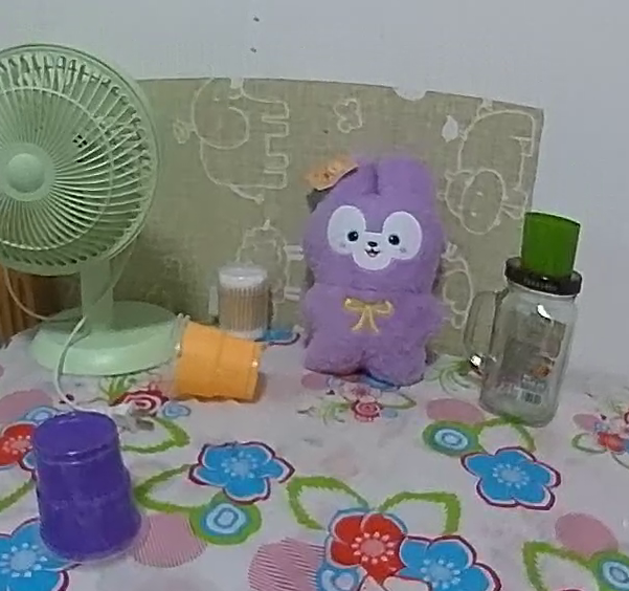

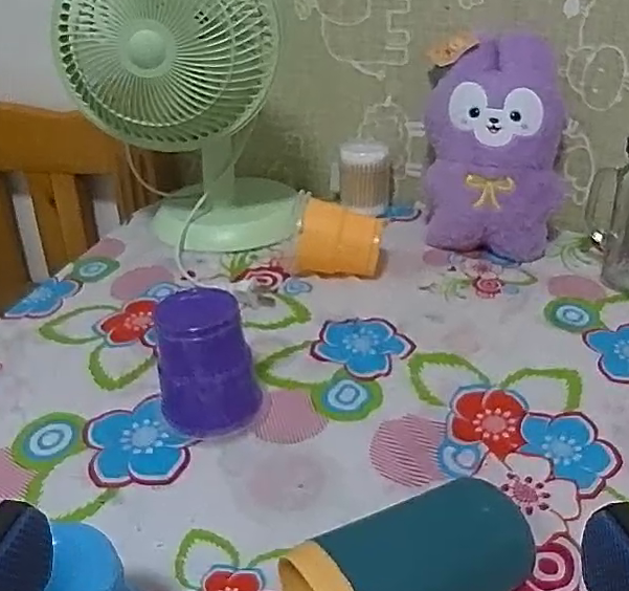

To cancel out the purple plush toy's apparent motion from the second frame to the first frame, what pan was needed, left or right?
Left
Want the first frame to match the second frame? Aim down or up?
Down
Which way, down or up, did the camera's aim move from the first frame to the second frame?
Down
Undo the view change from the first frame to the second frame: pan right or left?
Right
